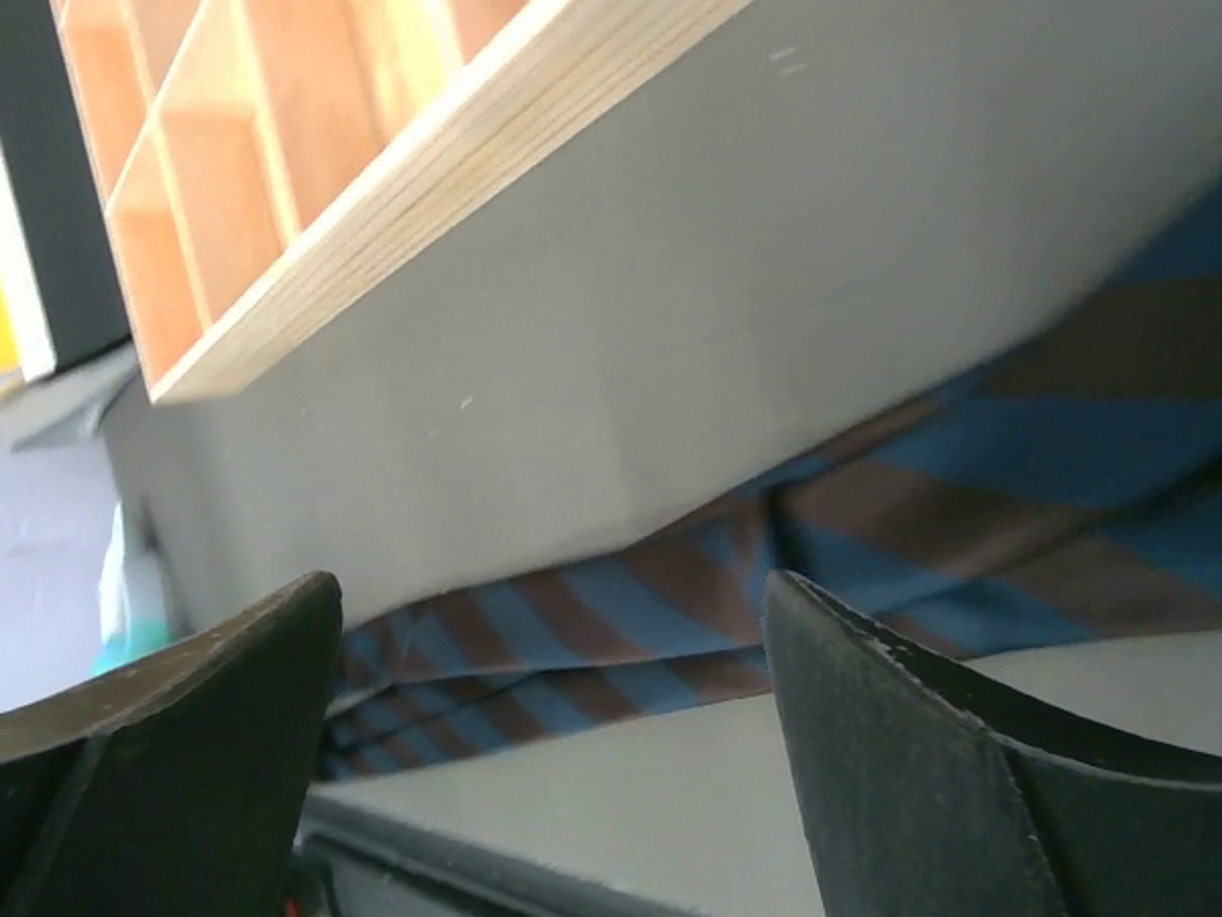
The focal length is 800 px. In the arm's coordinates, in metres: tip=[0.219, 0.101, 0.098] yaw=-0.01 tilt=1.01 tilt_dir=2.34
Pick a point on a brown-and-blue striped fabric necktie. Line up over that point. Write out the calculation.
Brown-and-blue striped fabric necktie: pixel (1033, 502)
Spot straight below the gripper: (783, 513)
Error right in the picture ≈ 0.057 m
Error up in the picture ≈ 0.015 m
Picture right, in the arm's axes = (cos(yaw), sin(yaw)) = (cos(-0.01), sin(-0.01)) = (1.000, -0.010)
Picture up, in the arm's axes = (-sin(yaw), cos(yaw)) = (0.010, 1.000)
Move = error right × picture right + error up × picture up = 0.057 × (1.000, -0.010) + 0.015 × (0.010, 1.000) = (0.057, 0.014) m
Target = tip + move = (0.219, 0.101) + (0.057, 0.014) = (0.276, 0.115) m
Distance to move = √(0.057² + 0.014²) = 0.059 m
Lined up already (within 0.02 m)? 0.059 ≥ 0.02, so no
